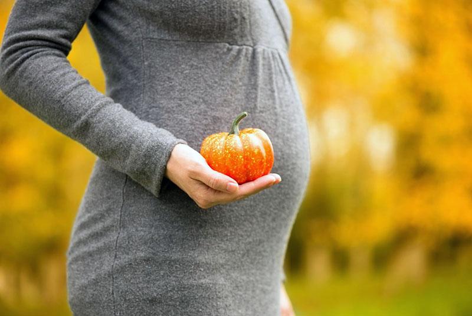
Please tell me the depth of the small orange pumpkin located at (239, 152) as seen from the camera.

approx. 45.3 inches

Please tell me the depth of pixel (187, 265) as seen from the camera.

approx. 46.9 inches

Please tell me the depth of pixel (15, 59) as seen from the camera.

approx. 46.6 inches

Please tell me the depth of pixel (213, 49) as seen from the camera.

approx. 49.0 inches

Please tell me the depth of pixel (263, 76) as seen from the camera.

approx. 50.5 inches

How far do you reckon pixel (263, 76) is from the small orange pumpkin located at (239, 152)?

approx. 7.1 inches

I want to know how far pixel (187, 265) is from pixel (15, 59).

approx. 14.8 inches

